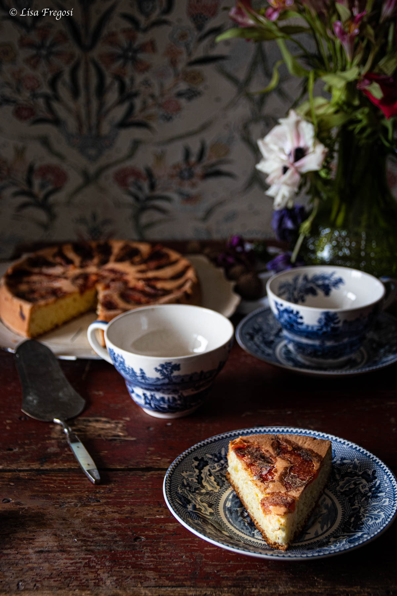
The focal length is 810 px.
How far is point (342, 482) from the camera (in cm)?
53.2
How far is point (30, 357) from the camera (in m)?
0.686
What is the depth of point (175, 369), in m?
0.588
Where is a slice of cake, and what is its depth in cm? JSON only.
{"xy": [279, 481], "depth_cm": 50.6}
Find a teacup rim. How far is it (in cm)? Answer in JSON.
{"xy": [163, 357], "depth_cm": 60.2}
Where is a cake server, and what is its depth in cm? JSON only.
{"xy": [52, 396], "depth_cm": 64.3}
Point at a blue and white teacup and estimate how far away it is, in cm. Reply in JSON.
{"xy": [166, 354], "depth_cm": 65.9}
